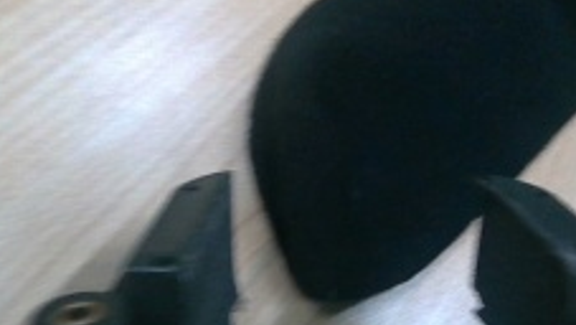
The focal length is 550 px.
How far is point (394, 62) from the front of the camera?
0.536ft

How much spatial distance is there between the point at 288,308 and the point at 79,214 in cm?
4.9

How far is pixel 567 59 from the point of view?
0.607 feet

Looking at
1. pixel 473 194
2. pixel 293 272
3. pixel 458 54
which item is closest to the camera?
pixel 293 272

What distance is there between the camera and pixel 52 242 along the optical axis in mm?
114

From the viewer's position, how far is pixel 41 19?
0.465ft

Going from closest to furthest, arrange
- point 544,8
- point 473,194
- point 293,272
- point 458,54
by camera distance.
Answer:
point 293,272
point 473,194
point 458,54
point 544,8

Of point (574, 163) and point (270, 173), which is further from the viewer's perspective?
point (574, 163)

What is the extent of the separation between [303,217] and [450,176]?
0.151ft

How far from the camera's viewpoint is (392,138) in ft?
0.488

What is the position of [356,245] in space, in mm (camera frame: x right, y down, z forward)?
(16, 19, 128)

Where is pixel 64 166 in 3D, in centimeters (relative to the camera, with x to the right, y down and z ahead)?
(-4.9, 0.1, 12.4)

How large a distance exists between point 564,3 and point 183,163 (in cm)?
15.2

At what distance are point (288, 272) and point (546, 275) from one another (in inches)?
2.43

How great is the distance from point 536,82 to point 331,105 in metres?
0.074

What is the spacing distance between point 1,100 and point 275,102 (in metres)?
0.064

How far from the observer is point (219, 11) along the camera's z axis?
159mm

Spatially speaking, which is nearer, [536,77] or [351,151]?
[351,151]

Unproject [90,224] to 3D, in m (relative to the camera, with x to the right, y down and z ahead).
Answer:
(-0.042, 0.013, 0.118)

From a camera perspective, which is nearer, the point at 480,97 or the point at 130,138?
the point at 130,138

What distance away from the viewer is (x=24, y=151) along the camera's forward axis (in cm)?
12.3

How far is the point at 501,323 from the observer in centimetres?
8.9

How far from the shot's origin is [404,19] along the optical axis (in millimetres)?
174
